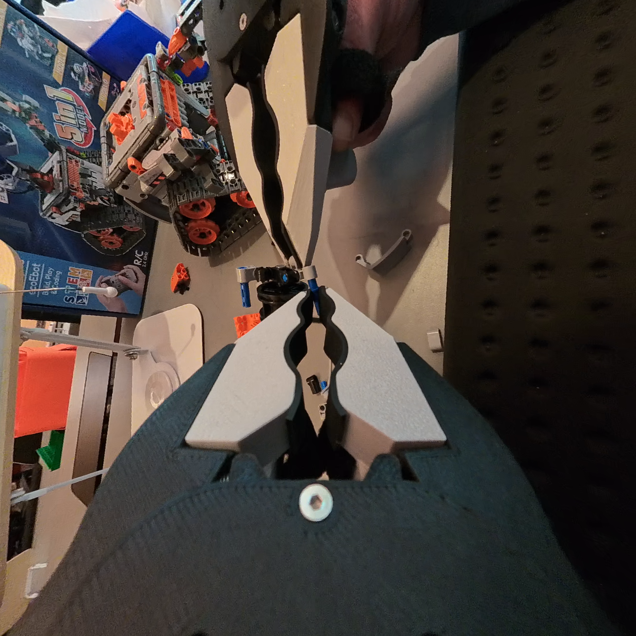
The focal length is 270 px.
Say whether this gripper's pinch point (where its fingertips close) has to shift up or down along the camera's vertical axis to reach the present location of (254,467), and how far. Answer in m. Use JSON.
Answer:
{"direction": "down", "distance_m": 0.048}

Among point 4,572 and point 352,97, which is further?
point 4,572

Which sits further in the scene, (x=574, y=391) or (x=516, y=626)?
(x=574, y=391)

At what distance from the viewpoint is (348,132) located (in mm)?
132

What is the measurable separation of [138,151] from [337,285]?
8.04 inches

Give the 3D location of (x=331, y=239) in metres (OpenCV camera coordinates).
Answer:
(0.012, -0.074, 0.251)

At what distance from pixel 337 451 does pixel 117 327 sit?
1.443ft

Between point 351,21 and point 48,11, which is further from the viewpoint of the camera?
point 48,11

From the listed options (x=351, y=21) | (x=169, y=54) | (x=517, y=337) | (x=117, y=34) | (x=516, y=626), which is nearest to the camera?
(x=516, y=626)

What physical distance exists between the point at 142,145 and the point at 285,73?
173 mm

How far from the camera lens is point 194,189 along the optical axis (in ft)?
0.827

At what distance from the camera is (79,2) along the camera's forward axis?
13.34 inches

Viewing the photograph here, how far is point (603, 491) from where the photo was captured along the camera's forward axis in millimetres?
131

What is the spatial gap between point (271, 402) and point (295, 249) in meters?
0.091

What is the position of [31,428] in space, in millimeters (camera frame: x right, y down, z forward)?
(-1359, 525, 1268)

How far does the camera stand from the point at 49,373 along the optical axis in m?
1.347

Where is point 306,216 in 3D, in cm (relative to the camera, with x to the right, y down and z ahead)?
(-0.6, -5.1, 13.4)

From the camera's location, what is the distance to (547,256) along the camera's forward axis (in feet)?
0.494

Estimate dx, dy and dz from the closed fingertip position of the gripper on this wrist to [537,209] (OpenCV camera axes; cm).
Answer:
(12.7, -4.8, 0.3)

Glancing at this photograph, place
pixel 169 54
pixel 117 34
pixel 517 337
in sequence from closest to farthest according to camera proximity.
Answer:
pixel 517 337
pixel 169 54
pixel 117 34

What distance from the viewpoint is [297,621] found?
0.122ft

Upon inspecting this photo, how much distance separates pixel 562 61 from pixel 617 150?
6.5cm

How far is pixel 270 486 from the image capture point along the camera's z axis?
5.2cm

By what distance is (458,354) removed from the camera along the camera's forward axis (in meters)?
0.171

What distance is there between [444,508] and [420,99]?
0.280 meters

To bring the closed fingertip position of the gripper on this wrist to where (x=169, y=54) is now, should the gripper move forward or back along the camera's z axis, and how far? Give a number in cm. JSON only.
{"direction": "forward", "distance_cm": 9.3}

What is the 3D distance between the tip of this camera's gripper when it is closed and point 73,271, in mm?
373
